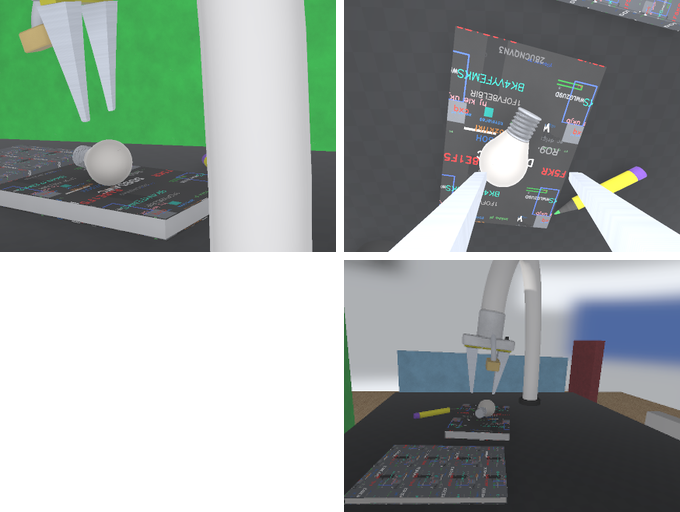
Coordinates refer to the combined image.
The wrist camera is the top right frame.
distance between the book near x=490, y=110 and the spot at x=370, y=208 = 0.238 metres
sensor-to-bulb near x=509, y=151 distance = 0.118 metres
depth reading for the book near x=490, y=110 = 0.150 metres
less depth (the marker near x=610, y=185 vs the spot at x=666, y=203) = The marker near x=610, y=185
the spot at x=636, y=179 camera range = 0.197 metres
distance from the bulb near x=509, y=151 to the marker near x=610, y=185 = 0.186 metres
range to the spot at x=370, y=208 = 0.197 metres
